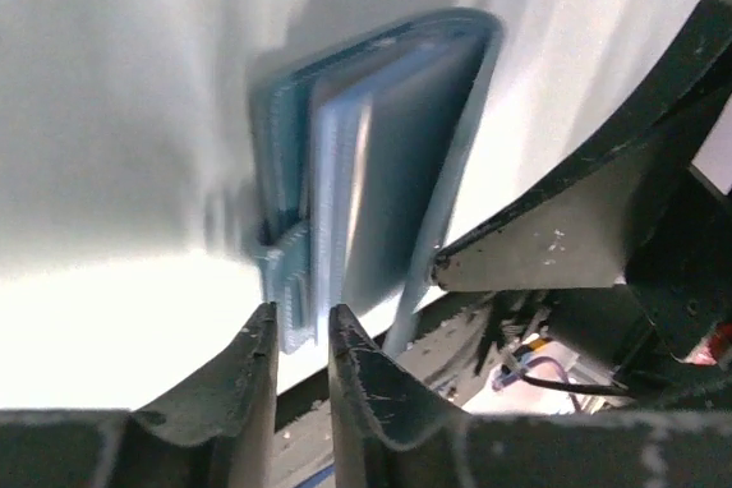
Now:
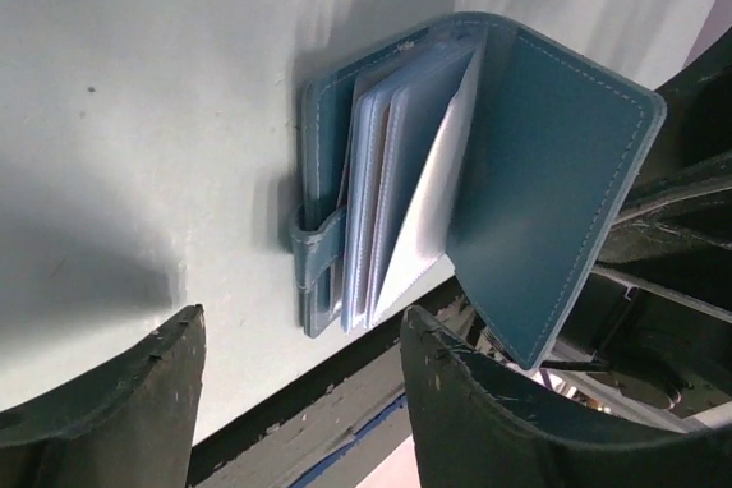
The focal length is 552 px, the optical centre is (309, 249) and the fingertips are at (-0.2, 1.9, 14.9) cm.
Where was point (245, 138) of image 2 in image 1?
[196, 146]
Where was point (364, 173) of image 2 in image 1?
[330, 184]
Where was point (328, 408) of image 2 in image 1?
[316, 424]
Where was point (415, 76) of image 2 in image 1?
[394, 79]
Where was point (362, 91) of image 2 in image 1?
[326, 95]
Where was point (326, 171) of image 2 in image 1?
[288, 181]
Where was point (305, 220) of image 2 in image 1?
[270, 232]
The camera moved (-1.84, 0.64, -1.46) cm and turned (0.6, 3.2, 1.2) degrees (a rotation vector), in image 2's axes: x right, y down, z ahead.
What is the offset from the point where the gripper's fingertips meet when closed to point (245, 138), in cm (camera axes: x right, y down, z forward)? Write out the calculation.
Match in image 1: (196, 146)
Lens distortion: small
With the camera's turn undone = (196, 146) rotated by (-0.6, -3.2, -1.2) degrees = (162, 153)
Disparity in x = 162 − 245 = -83 px
Pixels from centre = 162 − 309 = -147 px
Depth = (focal length × move right − pixels from centre × move ahead) / disparity = (552 × (-1.84) − (-147) × (-1.46)) / (-83) = (-1015.68 − 214.62) / (-83) = -1230.3 / (-83) = 14.8 cm
Right of the camera = (x − centre x) × depth / focal length = (245 − 309) × 14.8 / 552 = -1.7 cm
Down from the camera = (y − centre y) × depth / focal length = (138 − 249) × 14.8 / 552 = -3.0 cm
Offset = (right, down, depth) − fingertips = (-1.7, -3.0, 14.8) − (-0.2, 1.9, 14.9) = (-1.5, -4.9, -0.1) cm
Between the fingers? no
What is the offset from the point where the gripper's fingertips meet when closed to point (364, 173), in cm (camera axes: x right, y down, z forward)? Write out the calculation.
Match in image 1: (330, 184)
Lens distortion: small
With the camera's turn undone = (330, 184) rotated by (-0.6, -3.2, -1.2) degrees = (298, 190)
Disparity in x = 298 − 364 = -66 px
Pixels from centre = 298 − 309 = -11 px
Depth = (focal length × move right − pixels from centre × move ahead) / disparity = (552 × (-1.84) − (-11) × (-1.46)) / (-66) = (-1015.68 − 16.06) / (-66) = -1031.74 / (-66) = 15.6 cm
Right of the camera = (x − centre x) × depth / focal length = (364 − 309) × 15.6 / 552 = 1.6 cm
Down from the camera = (y − centre y) × depth / focal length = (173 − 249) × 15.6 / 552 = -2.1 cm
Offset = (right, down, depth) − fingertips = (1.6, -2.1, 15.6) − (-0.2, 1.9, 14.9) = (1.8, -4.0, 0.7) cm
Between the fingers? no
